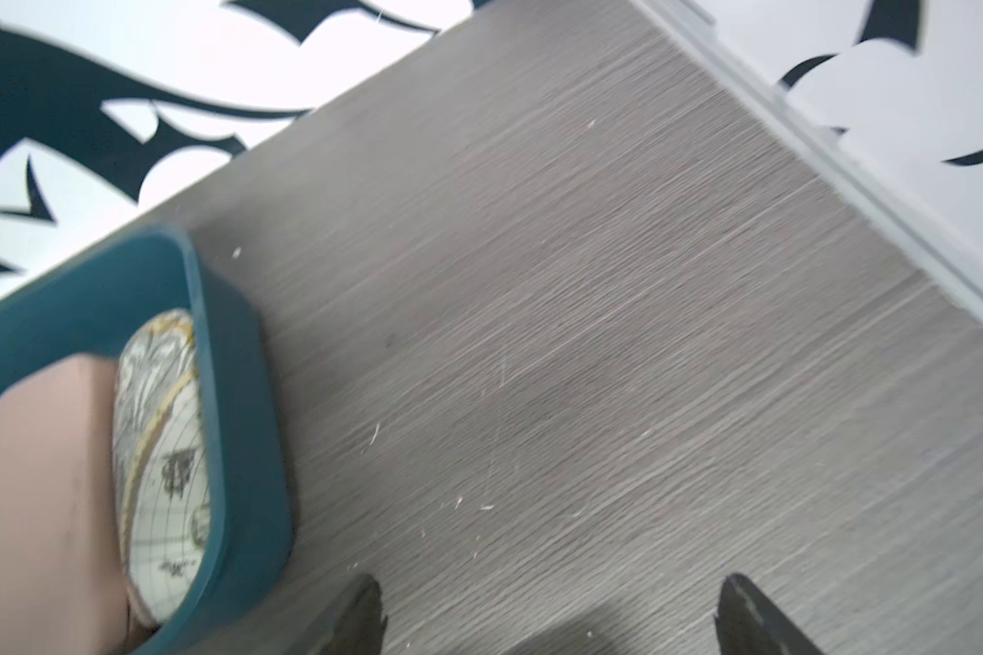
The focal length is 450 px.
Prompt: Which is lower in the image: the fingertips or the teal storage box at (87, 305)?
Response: The fingertips.

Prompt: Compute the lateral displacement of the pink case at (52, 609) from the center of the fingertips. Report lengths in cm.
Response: Left: 24.4cm.

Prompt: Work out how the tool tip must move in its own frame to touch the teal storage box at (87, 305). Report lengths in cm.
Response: Left: 32.9cm, down: 2.9cm, forward: 22.1cm.

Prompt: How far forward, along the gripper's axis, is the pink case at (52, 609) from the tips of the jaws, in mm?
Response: Around 73mm.

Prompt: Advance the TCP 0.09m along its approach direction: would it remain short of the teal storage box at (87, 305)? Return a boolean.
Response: True

